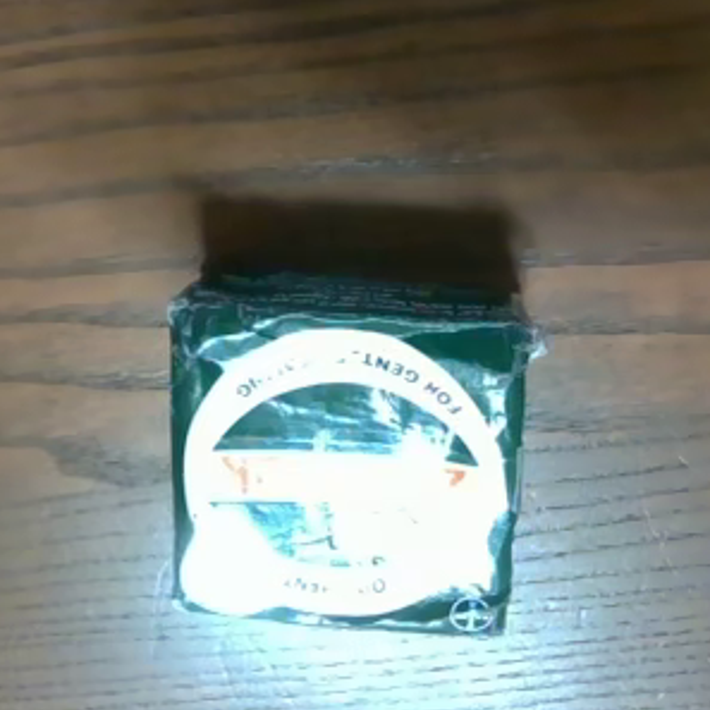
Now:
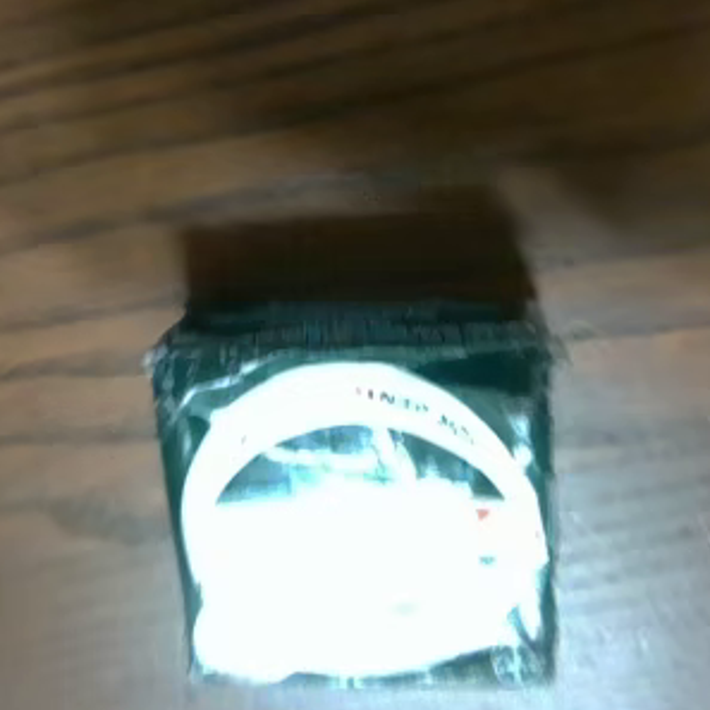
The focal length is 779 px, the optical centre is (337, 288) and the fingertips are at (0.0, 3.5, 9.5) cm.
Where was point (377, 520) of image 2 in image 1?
[361, 473]
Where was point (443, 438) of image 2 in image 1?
[428, 404]
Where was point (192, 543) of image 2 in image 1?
[190, 481]
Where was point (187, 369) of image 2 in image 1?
[206, 320]
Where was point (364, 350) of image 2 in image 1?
[366, 317]
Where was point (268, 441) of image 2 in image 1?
[271, 392]
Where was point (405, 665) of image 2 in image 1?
[372, 608]
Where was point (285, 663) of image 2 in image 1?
[266, 598]
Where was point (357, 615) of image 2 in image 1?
[334, 559]
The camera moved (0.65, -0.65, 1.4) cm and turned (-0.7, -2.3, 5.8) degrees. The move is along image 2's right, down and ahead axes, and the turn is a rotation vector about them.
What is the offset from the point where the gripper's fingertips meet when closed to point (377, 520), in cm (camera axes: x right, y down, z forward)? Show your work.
Match in image 1: (361, 473)
Lens distortion: small
With the camera's turn undone = (361, 473) rotated by (0.7, 2.3, -5.8) degrees = (410, 458)
Shift in y = 458 - 520 = -62 px
Pixels from centre = 458 - 288 = 170 px
Depth = (focal length · move down - pixels from centre · move ahead) / shift = (779 · (-0.65) - 170 · 1.4) / (-62) = (-506.35 - 238) / (-62) = -744.35 / (-62) = 12.0 cm
Right of the camera = (x - centre x) · depth / focal length = (377 - 337) · 12.0 / 779 = 0.6 cm
Down from the camera = (y - centre y) · depth / focal length = (520 - 288) · 12.0 / 779 = 3.6 cm
Offset = (right, down, depth) - fingertips = (0.6, 3.6, 12.0) - (0.0, 3.5, 9.5) = (0.6, 0.1, 2.5) cm
Between the fingers? no
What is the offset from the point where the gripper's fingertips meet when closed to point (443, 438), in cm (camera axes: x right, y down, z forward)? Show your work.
Match in image 1: (428, 404)
Lens distortion: small
With the camera's turn undone = (428, 404) rotated by (0.7, 2.3, -5.8) degrees = (470, 384)
Shift in y = 384 - 438 = -54 px
Pixels from centre = 384 - 288 = 96 px
Depth = (focal length · move down - pixels from centre · move ahead) / shift = (779 · (-0.65) - 96 · 1.4) / (-54) = (-506.35 - 134.4) / (-54) = -640.75 / (-54) = 11.9 cm
Right of the camera = (x - centre x) · depth / focal length = (443 - 337) · 11.9 / 779 = 1.6 cm
Down from the camera = (y - centre y) · depth / focal length = (438 - 288) · 11.9 / 779 = 2.3 cm
Offset = (right, down, depth) - fingertips = (1.6, 2.3, 11.9) - (0.0, 3.5, 9.5) = (1.6, -1.2, 2.4) cm
Between the fingers? no
